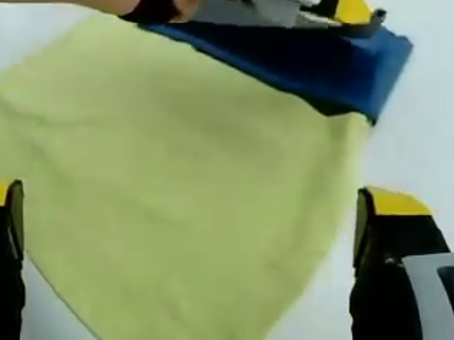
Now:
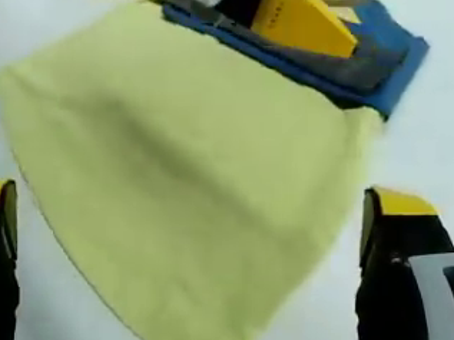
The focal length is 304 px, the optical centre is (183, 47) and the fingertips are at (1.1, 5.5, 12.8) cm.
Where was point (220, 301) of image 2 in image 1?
[210, 321]
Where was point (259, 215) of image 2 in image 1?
[248, 231]
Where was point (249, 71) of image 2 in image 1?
[229, 79]
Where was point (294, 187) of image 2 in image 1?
[282, 199]
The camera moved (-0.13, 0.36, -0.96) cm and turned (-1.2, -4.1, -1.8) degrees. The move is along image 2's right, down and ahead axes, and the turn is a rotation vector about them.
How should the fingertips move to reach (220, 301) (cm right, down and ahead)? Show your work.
Match in image 1: (210, 321)
Lens distortion: too large to triangulate
Estimated depth ≈ 12.8 cm
Right of the camera ≈ 2.1 cm
Down from the camera ≈ 14.6 cm
From the fingertips = (right, down, depth) - fingertips = (2.1, 14.6, 12.8) - (1.1, 5.5, 12.8) = (1.0, 9.1, 0.0) cm
Would closing now pinch that exact spot? no
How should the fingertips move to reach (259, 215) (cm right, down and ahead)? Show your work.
Match in image 1: (248, 231)
Lens distortion: too large to triangulate
Estimated depth ≈ 17.1 cm
Right of the camera ≈ 4.9 cm
Down from the camera ≈ 10.9 cm
From the fingertips = (right, down, depth) - fingertips = (4.9, 10.9, 17.1) - (1.1, 5.5, 12.8) = (3.8, 5.4, 4.3) cm
Would closing now pinch that exact spot? no
